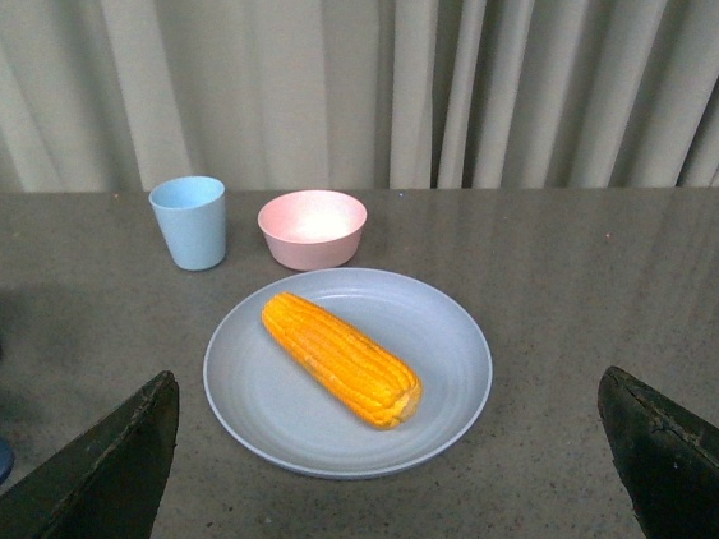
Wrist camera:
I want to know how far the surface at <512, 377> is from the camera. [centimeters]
About 41.7 cm.
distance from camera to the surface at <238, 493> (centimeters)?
Roughly 32.6 cm from the viewpoint.
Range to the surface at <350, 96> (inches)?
Close to 25.8 in.
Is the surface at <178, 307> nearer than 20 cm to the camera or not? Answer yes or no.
no
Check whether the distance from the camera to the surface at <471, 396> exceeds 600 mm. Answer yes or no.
no
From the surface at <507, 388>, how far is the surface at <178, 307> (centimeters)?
My estimate is 31.1 cm.
